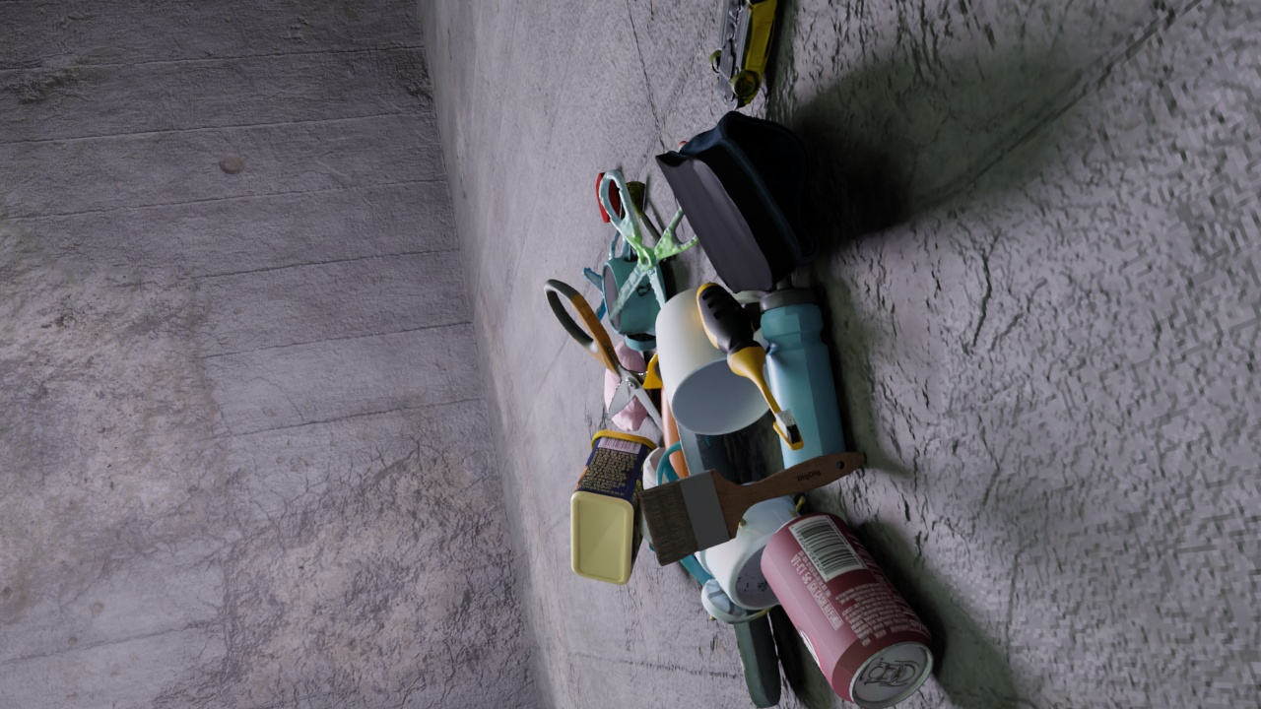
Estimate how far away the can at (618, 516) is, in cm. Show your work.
Edges: (620, 432), (596, 580)
Physical size across the line of sight: about 16.7 cm
Apparent size = sqrt((620 - 596)^2 + (580 - 432)^2) = 150 px
Focal length: about 900 px
Distance = focal length * physical size / apparent size = 900 * 16.7 / 150 = 100.2 cm
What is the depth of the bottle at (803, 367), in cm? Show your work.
Edges: (785, 288), (815, 457)
Physical size across the line of sight: about 11.1 cm
Apparent size = sqrt((815 - 785)^2 + (457 - 288)^2) = 172 px
Distance = focal length * physical size / apparent size = 900 * 11.1 / 172 = 58.1 cm
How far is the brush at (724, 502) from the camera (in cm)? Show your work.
Edges: (648, 529), (864, 458)
Physical size across the line of sight: about 13.7 cm
Apparent size = sqrt((864 - 648)^2 + (529 - 458)^2) = 227 px
Distance = focal length * physical size / apparent size = 900 * 13.7 / 227 = 54.3 cm
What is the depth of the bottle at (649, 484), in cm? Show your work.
Edges: (658, 446), (646, 542)
Physical size across the line of sight: about 10.0 cm
Apparent size = sqrt((658 - 646)^2 + (542 - 446)^2) = 97 px
Distance = focal length * physical size / apparent size = 900 * 10.0 / 97 = 92.8 cm
